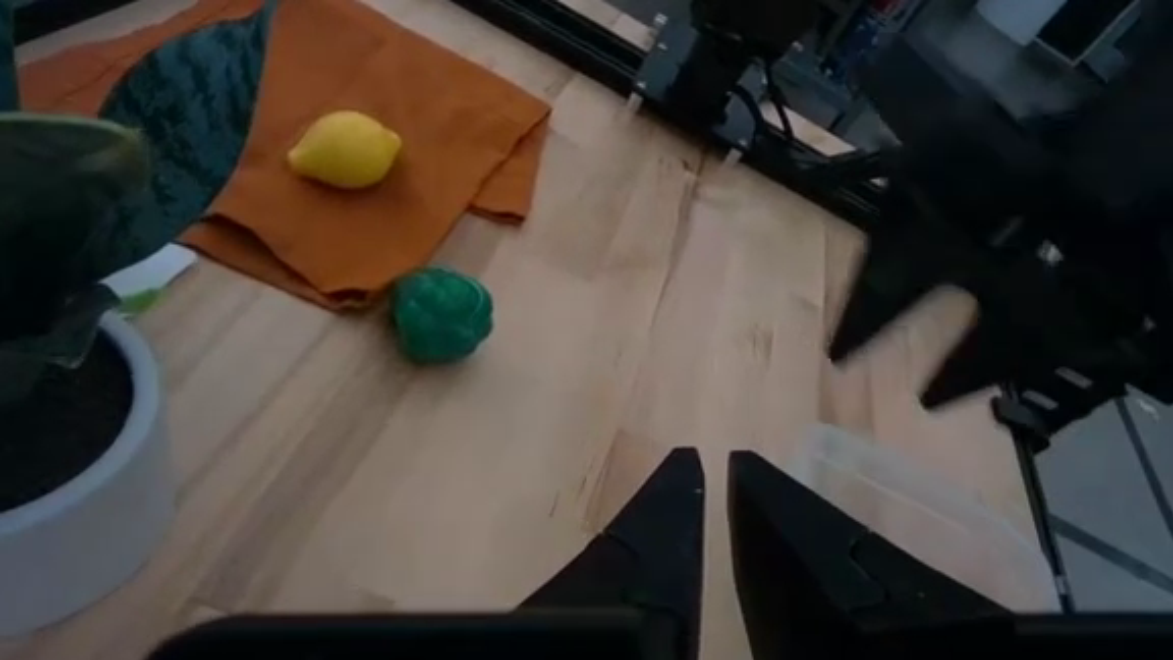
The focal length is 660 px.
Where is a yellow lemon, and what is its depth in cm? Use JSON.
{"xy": [341, 155], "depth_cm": 37.3}
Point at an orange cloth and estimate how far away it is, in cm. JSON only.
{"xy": [322, 241], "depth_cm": 36.0}
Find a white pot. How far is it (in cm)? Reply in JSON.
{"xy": [78, 538], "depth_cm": 19.7}
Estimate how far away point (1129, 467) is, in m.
2.397
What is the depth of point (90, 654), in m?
0.222
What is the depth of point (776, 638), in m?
0.078
